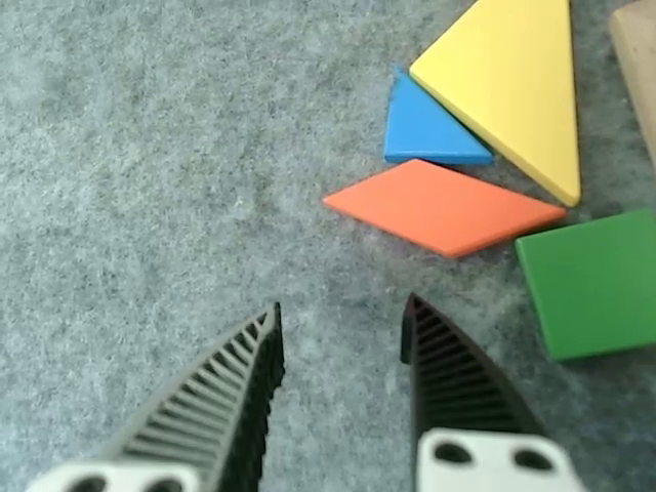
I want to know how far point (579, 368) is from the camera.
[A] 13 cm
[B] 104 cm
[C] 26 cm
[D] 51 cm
A

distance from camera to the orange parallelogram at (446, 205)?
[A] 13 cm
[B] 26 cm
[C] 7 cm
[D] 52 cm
A

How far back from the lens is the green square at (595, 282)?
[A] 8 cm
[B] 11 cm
B

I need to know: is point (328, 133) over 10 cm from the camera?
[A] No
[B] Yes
B

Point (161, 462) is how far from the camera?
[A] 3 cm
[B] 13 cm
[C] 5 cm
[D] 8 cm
D

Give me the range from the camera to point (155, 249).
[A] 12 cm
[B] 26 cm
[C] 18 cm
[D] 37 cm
C

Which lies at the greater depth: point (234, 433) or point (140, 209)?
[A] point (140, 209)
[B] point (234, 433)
A

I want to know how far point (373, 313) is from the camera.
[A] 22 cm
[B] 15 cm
B

